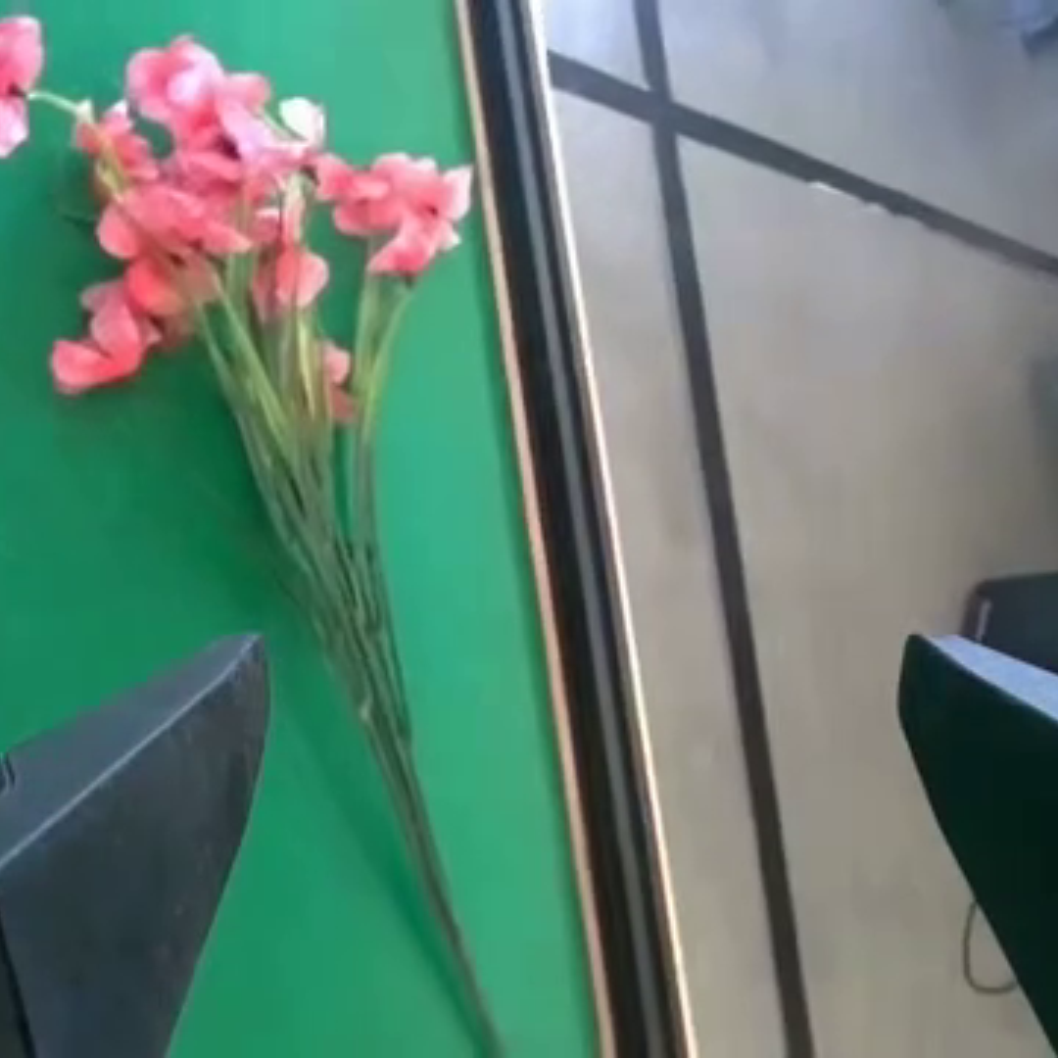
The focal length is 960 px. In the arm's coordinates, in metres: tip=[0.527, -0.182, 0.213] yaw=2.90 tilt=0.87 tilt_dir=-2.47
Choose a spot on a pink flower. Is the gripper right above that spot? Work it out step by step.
Pink flower: pixel (10, 54)
Where the gripper would land: (119, 752)
Offset right in the picture ~ -0.062 m
Offset up in the picture ~ 0.168 m
Picture right, in the arm's axes = (cos(yaw), sin(yaw)) = (cos(2.90), sin(2.90)) = (-0.971, 0.239)
Picture up, in the arm's axes = (-sin(yaw), cos(yaw)) = (-0.239, -0.971)
Move = offset right * picture right + offset up * picture up = -0.062 * (-0.971, 0.239) + 0.168 * (-0.239, -0.971) = (0.020, -0.178) m
New position = tip + move = (0.527, -0.182) + (0.020, -0.178) = (0.547, -0.360) m
Distance to move = sqrt(0.020**2 + (-0.178)**2) = 0.179 m
Lined up (within 0.02 m)? 0.179 >= 0.02, so no
